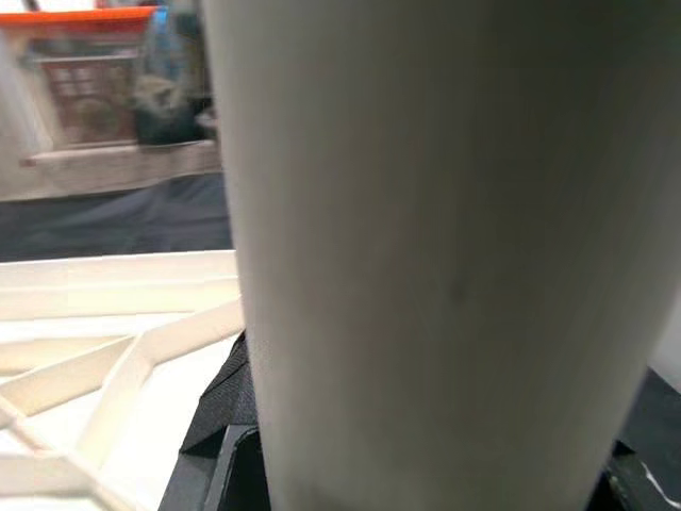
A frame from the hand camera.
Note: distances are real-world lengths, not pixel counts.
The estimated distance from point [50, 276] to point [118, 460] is 158 millimeters.
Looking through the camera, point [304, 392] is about 57 millimeters away.
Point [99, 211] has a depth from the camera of 421 millimeters.
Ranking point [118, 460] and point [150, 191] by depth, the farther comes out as point [150, 191].
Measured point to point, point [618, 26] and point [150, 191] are 478 millimeters apart.
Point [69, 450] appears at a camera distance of 191 millimeters.
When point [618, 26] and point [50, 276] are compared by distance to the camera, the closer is point [618, 26].
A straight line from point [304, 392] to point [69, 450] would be 190 millimeters long.
